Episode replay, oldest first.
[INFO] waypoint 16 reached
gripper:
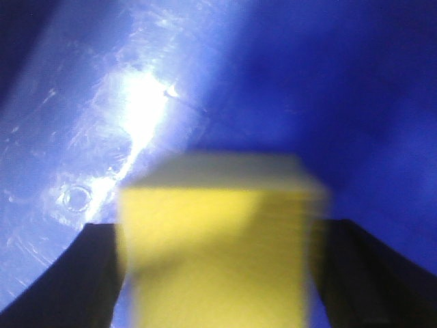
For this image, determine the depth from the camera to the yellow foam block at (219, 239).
Roughly 0.085 m.

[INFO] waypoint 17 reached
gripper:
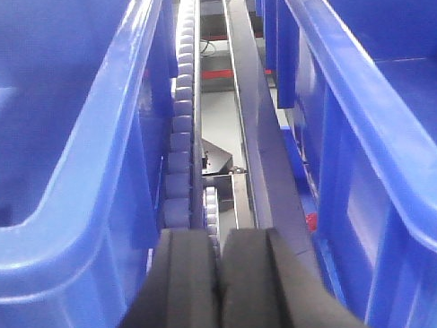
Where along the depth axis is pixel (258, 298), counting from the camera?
The depth is 0.089 m.

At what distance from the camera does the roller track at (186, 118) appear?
Close to 0.502 m.

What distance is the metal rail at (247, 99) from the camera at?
The camera is 0.505 m from the metal rail at (247, 99).

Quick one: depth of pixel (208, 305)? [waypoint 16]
It's 0.086 m away.

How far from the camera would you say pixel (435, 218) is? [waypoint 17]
The depth is 0.131 m.

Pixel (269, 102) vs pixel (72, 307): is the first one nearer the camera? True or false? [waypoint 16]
false

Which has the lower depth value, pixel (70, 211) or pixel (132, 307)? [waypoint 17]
Looks like pixel (132, 307).

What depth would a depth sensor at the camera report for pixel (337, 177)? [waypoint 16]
I'd say 0.146 m.

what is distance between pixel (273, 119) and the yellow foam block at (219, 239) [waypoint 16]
Around 0.075 m, point to point.

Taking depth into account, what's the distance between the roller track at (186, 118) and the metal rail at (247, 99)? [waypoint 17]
Best guess: 0.074 m.

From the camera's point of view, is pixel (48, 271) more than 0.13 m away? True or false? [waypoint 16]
false

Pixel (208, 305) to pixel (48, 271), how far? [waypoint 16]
Just about 0.039 m.

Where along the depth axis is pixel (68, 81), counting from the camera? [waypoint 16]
Roughly 0.144 m.

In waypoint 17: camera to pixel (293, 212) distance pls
Depth: 0.353 m.

